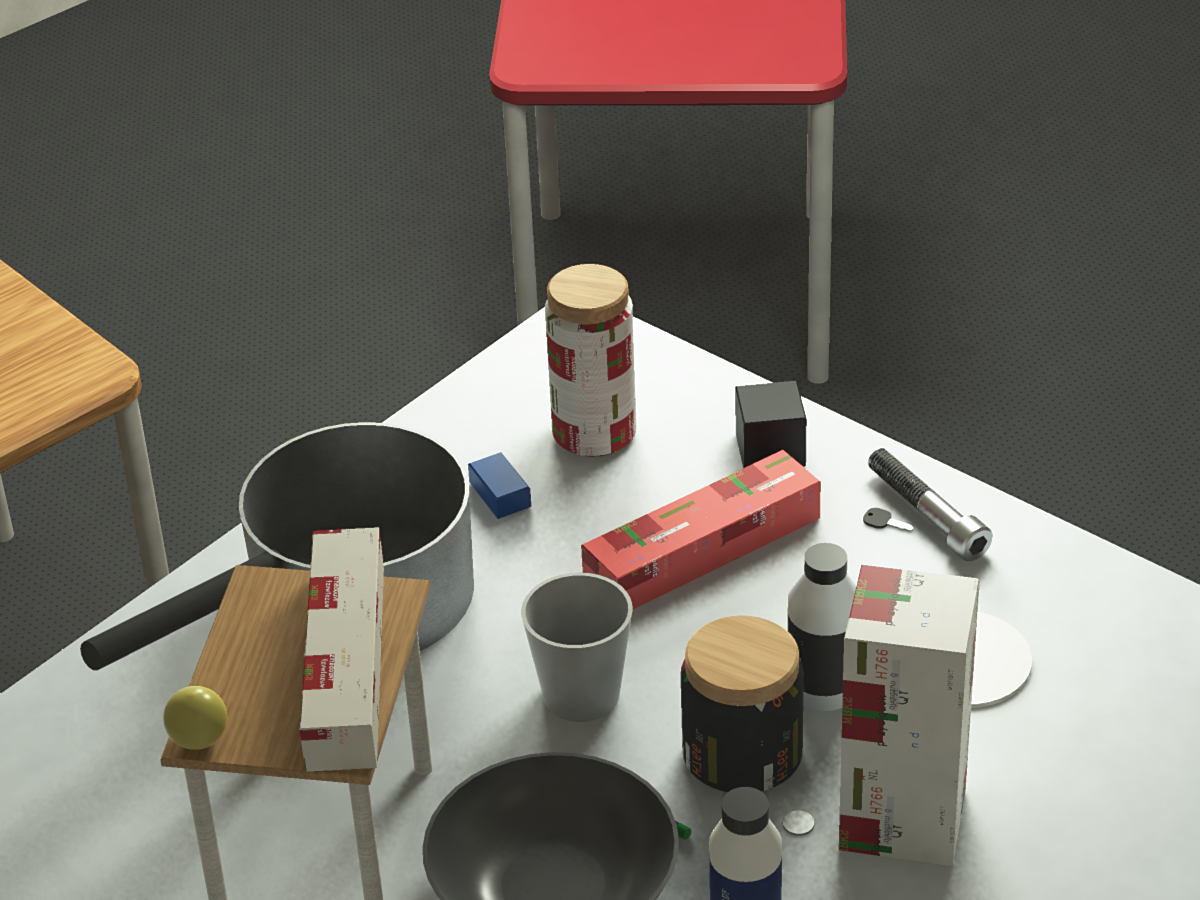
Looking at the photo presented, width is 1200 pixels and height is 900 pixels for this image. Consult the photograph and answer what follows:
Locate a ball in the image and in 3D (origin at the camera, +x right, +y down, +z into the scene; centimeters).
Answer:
(195, 717), at (-25.1, 16.6, 171.0)

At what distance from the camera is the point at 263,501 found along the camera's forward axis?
2.081 m

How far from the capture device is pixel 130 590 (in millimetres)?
3370

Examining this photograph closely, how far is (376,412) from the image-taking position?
3.625 meters

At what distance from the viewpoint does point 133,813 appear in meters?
1.922

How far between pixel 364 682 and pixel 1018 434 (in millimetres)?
1949

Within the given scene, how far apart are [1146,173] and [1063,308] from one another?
1.182ft

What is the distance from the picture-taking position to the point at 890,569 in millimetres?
1796

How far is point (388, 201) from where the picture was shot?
4008mm

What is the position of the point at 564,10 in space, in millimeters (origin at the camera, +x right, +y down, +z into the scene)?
(-45, -558, 3507)

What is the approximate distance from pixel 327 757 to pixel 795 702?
0.347 metres

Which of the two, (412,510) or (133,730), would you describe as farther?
(412,510)

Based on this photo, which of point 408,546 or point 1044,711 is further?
point 408,546

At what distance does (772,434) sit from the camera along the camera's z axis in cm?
216.3

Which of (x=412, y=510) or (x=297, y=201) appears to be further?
(x=297, y=201)

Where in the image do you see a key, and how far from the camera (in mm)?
(883, 519), 2131 mm

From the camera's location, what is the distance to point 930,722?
69.91 inches

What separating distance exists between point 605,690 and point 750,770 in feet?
0.422

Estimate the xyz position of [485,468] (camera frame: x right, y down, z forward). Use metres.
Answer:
(-0.090, 0.015, 2.167)
